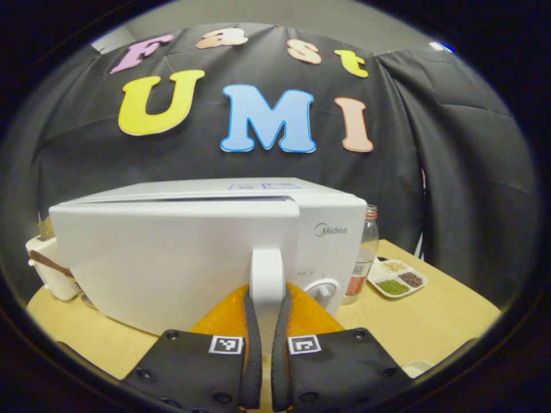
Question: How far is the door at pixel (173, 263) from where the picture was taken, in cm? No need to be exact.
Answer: 14 centimeters.

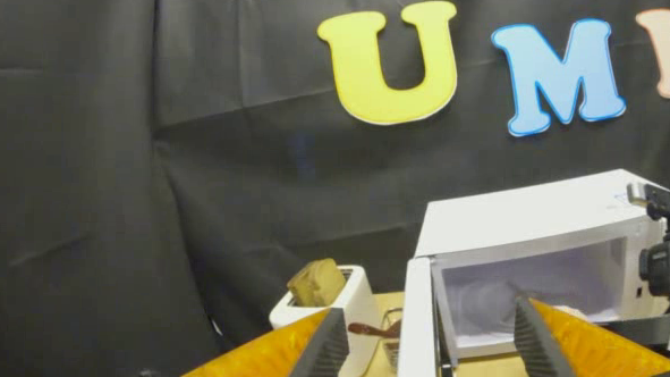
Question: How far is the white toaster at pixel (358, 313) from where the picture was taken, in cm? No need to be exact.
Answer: 62 centimeters.

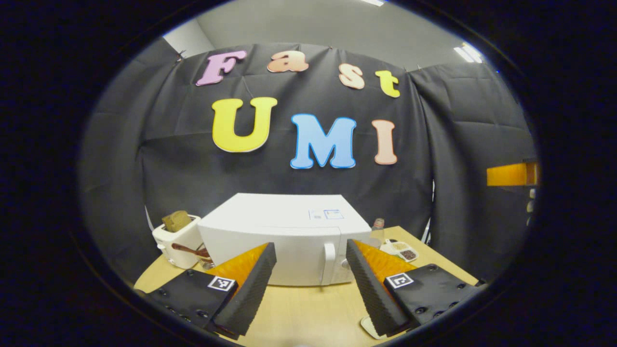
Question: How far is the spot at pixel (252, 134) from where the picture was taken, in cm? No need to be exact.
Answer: 71 centimeters.

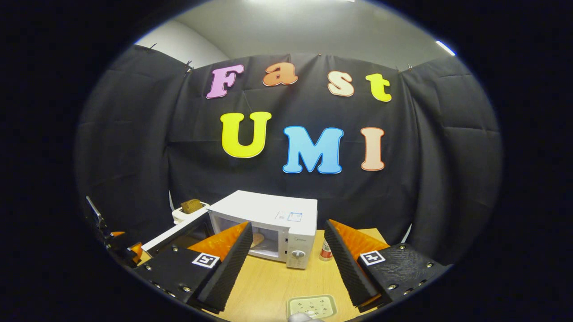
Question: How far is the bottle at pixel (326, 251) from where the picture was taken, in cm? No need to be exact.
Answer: 44 centimeters.

